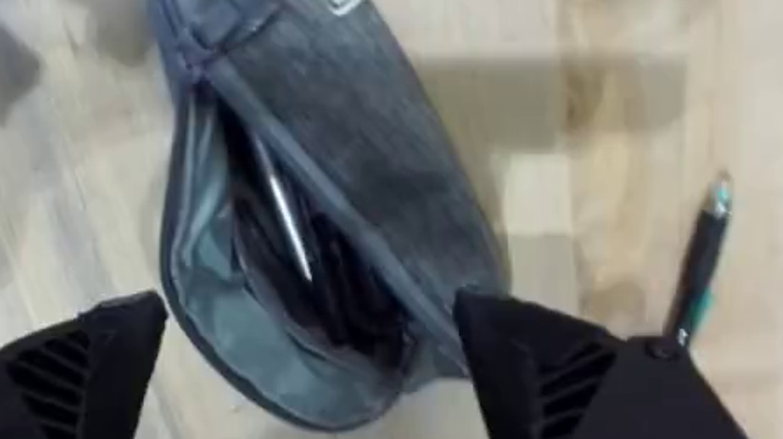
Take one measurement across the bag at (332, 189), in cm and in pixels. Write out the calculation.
Real span ≈ 10.6 cm
Edges: (166, 198), (467, 182)
Span in pixels = √((467 − 166)² + (198 − 182)²) = 301 px
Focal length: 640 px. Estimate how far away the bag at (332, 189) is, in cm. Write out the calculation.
Distance = focal length × real span ÷ span in pixels = 640 × 10.6 ÷ 301 = 22.5 cm
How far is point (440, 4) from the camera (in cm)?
27.0
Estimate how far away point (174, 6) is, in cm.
19.4
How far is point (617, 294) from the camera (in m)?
0.305
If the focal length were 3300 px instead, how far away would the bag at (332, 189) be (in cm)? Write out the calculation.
Distance = focal length × real span ÷ span in pixels = 3300 × 10.6 ÷ 301 = 116.2 cm
